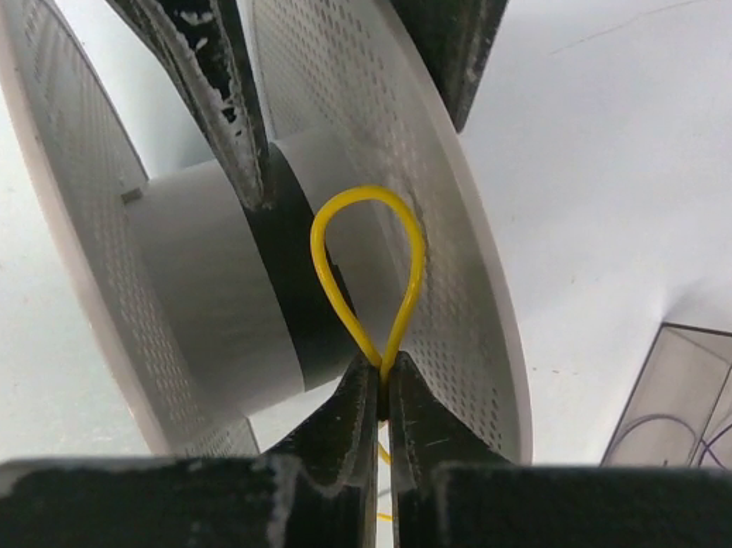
> What's the distance from my viewpoint to the spot at pixel [59, 451] (centimeters)?
Looks like 26.4 cm.
> Which of the spot at pixel [301, 358] and the spot at pixel [168, 413] is the camera farther from?
The spot at pixel [301, 358], it's more distant.
> Check: the spot at pixel [460, 26] nearer than 6 cm to camera?
No
> How far away does the spot at pixel [212, 226] sit from the point where this was shot (centimeters)?
13.9 cm, roughly.
> how far away is the spot at pixel [446, 371] from the camera in this shot
In centimeters, please.
Roughly 13.7 cm from the viewpoint.
> Report the depth value at the spot at pixel [157, 304]. In centimeters, please.
It's about 12.6 cm away.
> The spot at pixel [460, 26] is how far from the spot at pixel [59, 451] (centimeters)?
About 26.8 cm, straight-line.
> how far away is the spot at pixel [212, 226] from the spot at pixel [157, 304]
In centimeters, please.
2.5 cm or so.
